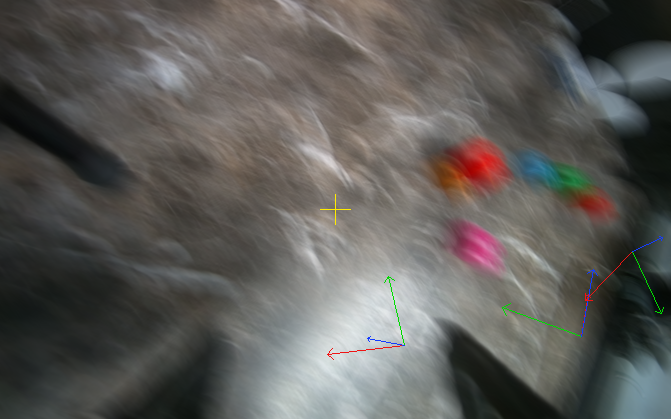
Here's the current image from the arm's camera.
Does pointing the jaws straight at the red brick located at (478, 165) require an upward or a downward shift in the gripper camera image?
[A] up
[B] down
A
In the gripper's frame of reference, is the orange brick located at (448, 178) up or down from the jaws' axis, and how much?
0.3 cm up.
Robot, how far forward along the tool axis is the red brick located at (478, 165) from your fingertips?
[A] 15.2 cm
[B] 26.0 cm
A
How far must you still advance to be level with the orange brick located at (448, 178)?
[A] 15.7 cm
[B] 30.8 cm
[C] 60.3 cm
A
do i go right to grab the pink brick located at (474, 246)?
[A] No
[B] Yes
B
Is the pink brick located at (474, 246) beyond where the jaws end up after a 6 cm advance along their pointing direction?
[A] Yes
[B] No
A
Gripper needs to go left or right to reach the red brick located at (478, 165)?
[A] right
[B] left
A
